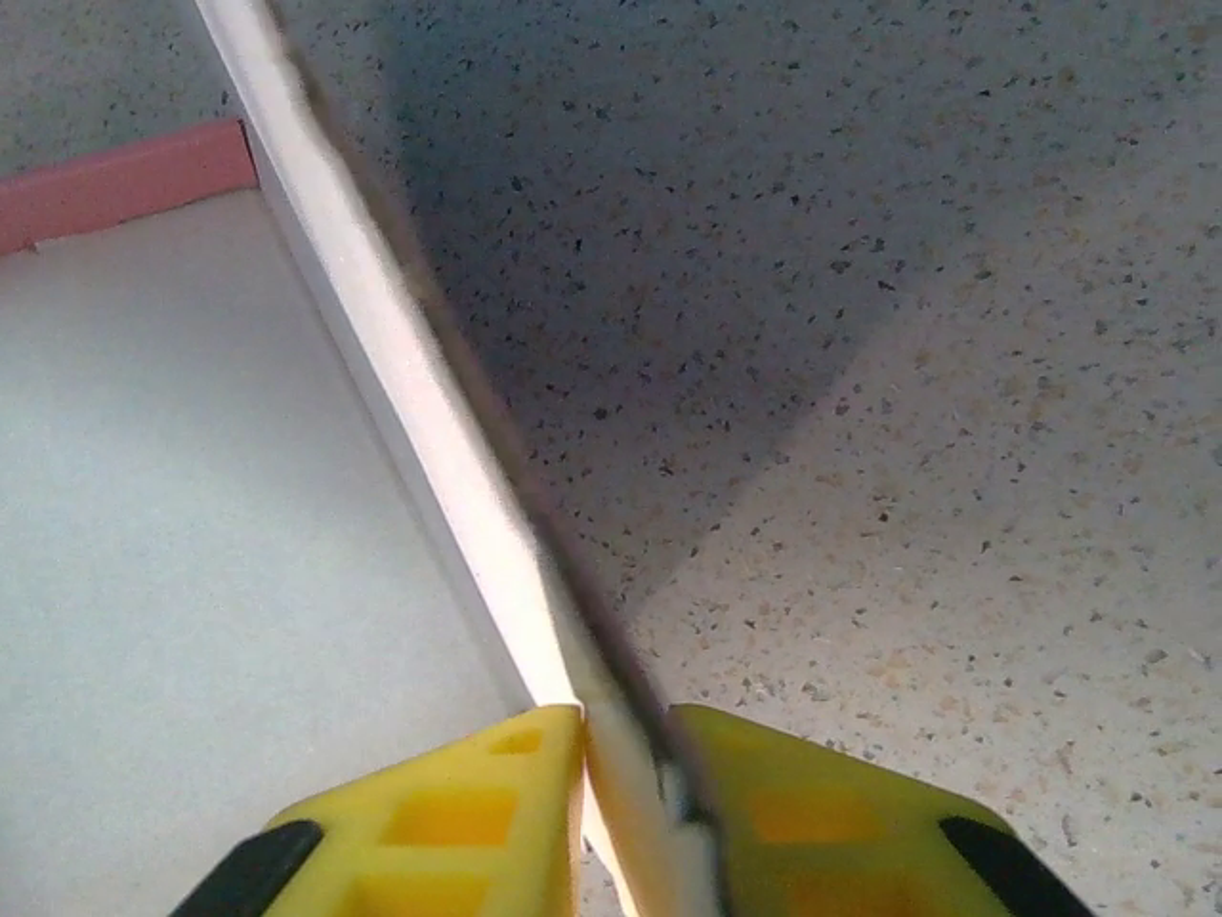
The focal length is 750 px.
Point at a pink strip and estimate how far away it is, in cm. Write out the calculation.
Pixel: (149, 176)
Opposite edges: (111, 151), (129, 219)
Size in pixels = √((129 − 111)² + (219 − 151)²) = 70 px
Physical size ≈ 2.2 cm
Distance from the camera = focal length × physical size ÷ size in pixels = 750 × 2.2 ÷ 70 = 23.6 cm
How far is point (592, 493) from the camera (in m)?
0.202
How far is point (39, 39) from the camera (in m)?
0.321
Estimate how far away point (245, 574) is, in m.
0.215
